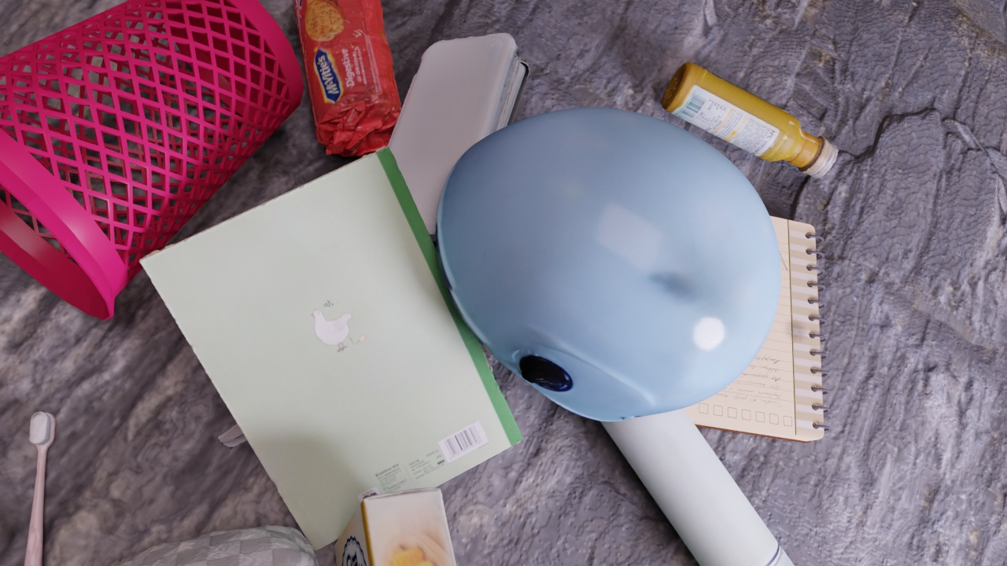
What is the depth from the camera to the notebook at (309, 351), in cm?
52.2
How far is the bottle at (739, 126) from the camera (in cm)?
75.3
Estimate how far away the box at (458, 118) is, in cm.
61.9
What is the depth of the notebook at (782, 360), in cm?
70.3
